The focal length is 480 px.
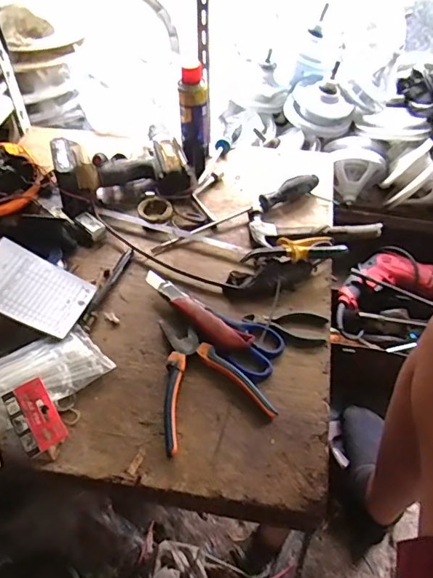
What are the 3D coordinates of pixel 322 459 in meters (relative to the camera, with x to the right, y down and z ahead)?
(0.119, 0.192, 0.530)

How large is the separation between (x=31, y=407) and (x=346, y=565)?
0.555 metres

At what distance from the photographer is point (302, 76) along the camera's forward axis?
1047mm

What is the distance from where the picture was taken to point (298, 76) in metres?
1.053

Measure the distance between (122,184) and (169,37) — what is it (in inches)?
22.20

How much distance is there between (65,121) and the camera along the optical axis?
104.5 cm

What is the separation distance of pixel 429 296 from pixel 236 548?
581 mm

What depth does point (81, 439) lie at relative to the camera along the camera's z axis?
544mm

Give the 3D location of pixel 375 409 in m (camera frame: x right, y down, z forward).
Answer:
(0.289, 0.220, 0.863)

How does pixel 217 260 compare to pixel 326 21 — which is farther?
pixel 326 21

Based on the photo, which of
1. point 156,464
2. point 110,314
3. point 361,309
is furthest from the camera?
point 361,309

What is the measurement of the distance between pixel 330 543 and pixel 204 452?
0.385 meters

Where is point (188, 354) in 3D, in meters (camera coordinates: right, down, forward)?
(-0.036, 0.084, 0.604)

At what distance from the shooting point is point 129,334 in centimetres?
63.9

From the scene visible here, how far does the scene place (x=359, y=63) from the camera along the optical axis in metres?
0.996

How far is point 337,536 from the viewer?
771 millimetres

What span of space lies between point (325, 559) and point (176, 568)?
0.781ft

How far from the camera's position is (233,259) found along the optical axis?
0.719 m

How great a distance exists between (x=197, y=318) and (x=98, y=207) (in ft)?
0.982

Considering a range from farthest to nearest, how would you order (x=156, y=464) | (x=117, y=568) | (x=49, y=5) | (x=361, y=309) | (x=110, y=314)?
1. (x=49, y=5)
2. (x=361, y=309)
3. (x=117, y=568)
4. (x=110, y=314)
5. (x=156, y=464)

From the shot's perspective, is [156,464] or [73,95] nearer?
[156,464]

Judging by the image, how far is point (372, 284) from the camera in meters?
0.936
